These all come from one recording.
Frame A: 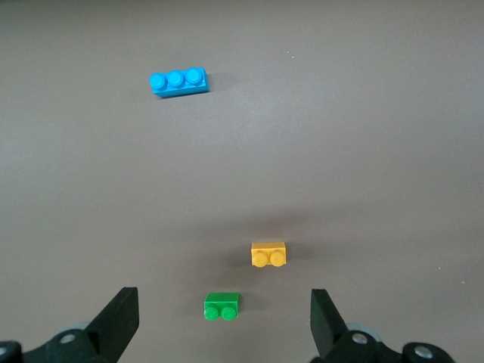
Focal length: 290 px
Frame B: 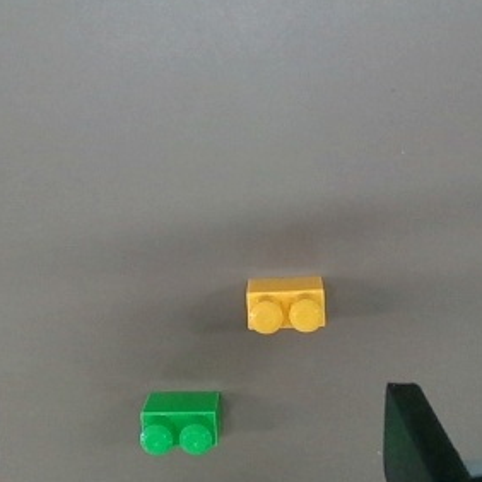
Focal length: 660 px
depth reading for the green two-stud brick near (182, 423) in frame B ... 538mm
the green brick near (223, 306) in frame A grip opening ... 65mm
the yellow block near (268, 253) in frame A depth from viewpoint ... 537mm
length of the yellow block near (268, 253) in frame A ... 63mm
